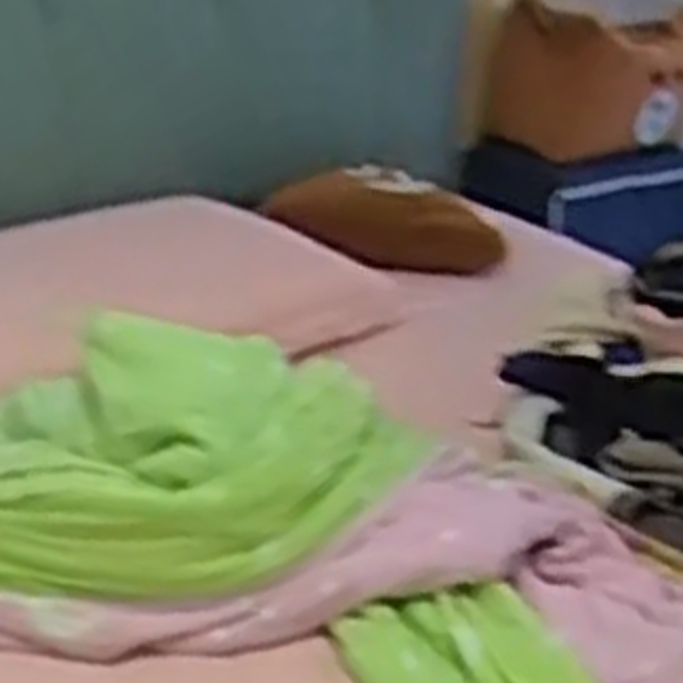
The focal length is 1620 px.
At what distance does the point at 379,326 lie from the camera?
215.4 centimetres

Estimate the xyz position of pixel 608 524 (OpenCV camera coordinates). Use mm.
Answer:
(287, 197, 1730)

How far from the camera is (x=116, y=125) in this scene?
2.41m

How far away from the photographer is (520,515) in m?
1.69

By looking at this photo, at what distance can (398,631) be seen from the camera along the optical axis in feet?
5.08

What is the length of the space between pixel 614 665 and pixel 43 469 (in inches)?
22.49

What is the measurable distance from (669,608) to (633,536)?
0.13m

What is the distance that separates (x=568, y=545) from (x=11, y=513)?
563 mm

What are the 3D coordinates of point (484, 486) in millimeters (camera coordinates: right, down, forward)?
(151, 154, 1721)

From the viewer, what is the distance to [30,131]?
91.29 inches

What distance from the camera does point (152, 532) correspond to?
5.042 feet

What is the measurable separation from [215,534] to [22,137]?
95.7 cm

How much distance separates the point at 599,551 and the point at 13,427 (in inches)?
25.38

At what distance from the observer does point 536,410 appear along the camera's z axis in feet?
6.38

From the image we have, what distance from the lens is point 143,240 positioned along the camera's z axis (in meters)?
2.19

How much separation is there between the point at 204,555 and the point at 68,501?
0.451 feet

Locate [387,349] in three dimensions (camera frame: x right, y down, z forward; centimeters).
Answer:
(6.1, 1.1, 215.6)

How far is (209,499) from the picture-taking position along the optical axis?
153.1 centimetres
